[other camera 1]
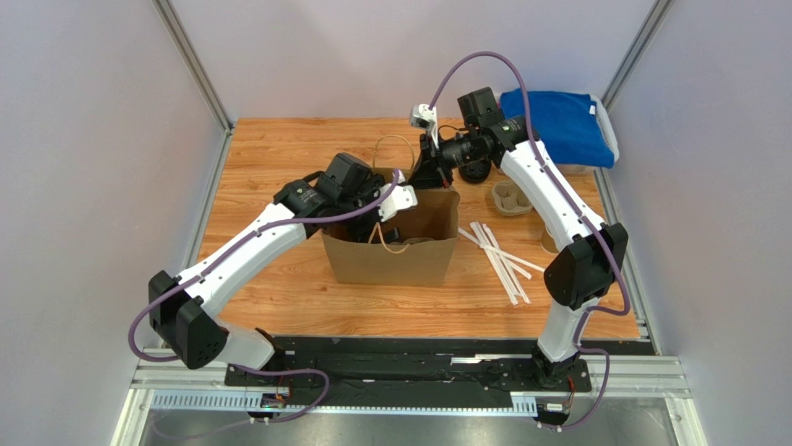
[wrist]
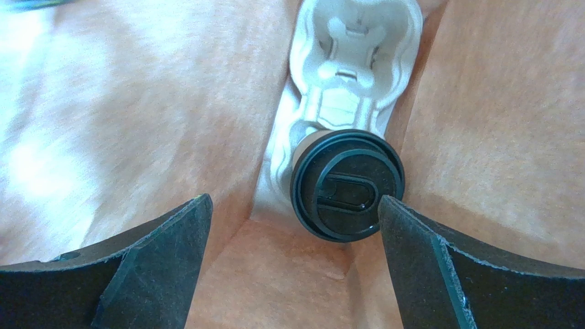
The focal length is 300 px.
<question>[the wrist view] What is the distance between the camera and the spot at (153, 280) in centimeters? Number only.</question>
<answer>9.0</answer>
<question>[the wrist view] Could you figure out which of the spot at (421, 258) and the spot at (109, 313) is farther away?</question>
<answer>spot at (421, 258)</answer>
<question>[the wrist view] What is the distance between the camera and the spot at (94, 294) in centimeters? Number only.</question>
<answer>6.3</answer>
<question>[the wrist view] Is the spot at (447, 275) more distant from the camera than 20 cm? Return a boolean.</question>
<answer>false</answer>
